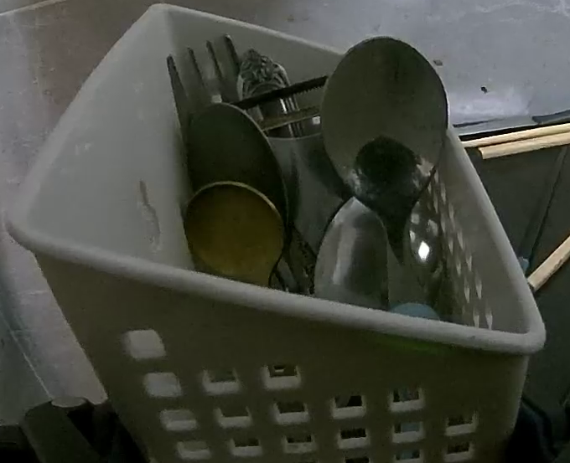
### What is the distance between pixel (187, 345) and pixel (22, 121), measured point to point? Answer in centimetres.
Close to 41.4 centimetres.

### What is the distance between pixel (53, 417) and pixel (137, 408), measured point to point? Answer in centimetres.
Close to 1.5 centimetres.

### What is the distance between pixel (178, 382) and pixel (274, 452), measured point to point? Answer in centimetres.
Close to 2.5 centimetres.

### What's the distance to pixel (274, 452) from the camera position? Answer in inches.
Close to 4.4 inches.

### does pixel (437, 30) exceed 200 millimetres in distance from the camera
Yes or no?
Yes

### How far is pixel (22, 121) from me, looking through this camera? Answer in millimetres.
That's 451 millimetres.

